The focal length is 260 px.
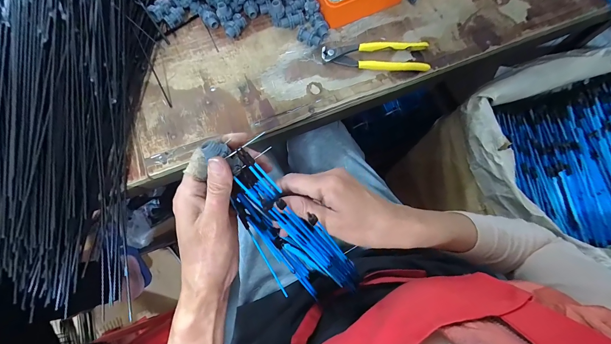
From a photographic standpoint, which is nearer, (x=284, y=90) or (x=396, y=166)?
(x=284, y=90)

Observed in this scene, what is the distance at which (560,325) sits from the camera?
171 millimetres

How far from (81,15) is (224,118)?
24.0 cm

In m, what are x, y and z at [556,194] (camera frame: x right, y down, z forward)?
(0.460, 0.041, 0.486)

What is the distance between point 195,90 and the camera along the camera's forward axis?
418 mm

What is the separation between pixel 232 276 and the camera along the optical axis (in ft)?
0.844

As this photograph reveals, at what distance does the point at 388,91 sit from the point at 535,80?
0.894 feet

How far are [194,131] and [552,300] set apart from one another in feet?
1.430

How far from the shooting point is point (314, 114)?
408mm

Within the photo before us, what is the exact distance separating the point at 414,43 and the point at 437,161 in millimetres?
293

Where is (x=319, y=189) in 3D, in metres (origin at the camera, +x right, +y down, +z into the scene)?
(0.013, 0.016, 0.247)

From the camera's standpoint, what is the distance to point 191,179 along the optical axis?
9.34 inches

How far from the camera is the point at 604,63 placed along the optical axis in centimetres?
43.6

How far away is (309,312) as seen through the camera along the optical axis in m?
0.413

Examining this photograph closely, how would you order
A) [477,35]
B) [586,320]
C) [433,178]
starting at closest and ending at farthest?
1. [586,320]
2. [477,35]
3. [433,178]

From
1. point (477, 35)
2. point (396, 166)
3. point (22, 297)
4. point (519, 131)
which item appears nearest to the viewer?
point (22, 297)

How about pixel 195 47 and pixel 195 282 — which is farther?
pixel 195 47

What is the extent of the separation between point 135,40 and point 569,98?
755 millimetres

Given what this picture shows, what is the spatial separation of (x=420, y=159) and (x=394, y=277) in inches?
14.25

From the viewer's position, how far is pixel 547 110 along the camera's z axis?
50.9cm

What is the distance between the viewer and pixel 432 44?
1.393ft

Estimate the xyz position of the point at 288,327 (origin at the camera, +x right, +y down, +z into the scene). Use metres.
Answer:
(-0.027, 0.243, 0.414)

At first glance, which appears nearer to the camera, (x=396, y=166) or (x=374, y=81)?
(x=374, y=81)
